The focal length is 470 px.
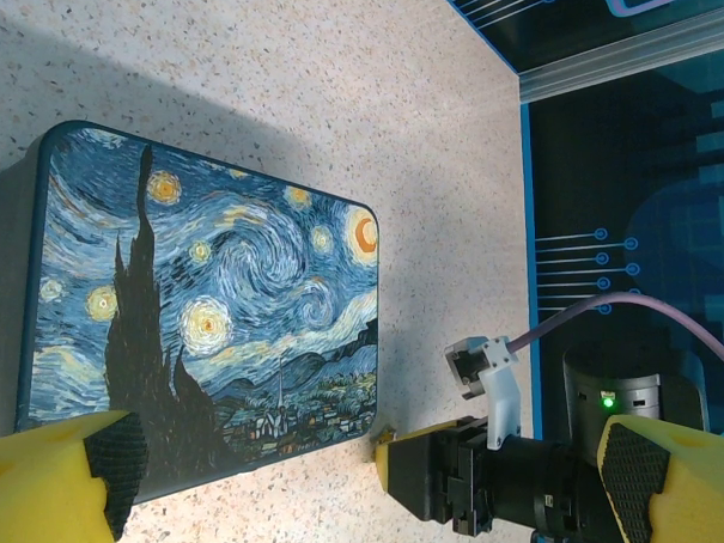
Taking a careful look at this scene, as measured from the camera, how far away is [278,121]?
31.9cm

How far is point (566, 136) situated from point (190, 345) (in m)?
0.718

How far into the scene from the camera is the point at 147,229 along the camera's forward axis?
6.55 inches

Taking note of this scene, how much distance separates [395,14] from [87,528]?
0.476 m

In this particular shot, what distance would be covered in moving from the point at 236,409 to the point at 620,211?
66.3cm

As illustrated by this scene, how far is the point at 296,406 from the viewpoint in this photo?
0.217m

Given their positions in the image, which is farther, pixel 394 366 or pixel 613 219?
pixel 613 219

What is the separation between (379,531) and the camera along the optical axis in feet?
1.242

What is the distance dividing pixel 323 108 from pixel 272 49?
0.187 ft

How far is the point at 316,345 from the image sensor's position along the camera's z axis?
0.754 feet

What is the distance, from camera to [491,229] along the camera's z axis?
0.594 m

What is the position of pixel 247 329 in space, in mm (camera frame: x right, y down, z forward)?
(-49, 25, 198)

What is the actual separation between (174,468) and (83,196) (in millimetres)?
101

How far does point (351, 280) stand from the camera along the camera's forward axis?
0.253m

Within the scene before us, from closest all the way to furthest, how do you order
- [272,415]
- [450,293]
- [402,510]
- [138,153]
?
[138,153], [272,415], [402,510], [450,293]

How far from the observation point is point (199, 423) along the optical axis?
17.9 centimetres

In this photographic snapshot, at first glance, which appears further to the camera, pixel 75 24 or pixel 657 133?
pixel 657 133

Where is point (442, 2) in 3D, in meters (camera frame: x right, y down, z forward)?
(0.092, -0.309, 0.528)

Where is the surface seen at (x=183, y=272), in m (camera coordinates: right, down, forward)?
(-0.068, 0.000, 0.177)

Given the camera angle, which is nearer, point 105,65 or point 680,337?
point 105,65

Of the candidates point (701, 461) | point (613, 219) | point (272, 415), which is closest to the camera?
point (701, 461)

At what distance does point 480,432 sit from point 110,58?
0.325m

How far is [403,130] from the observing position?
44.4cm
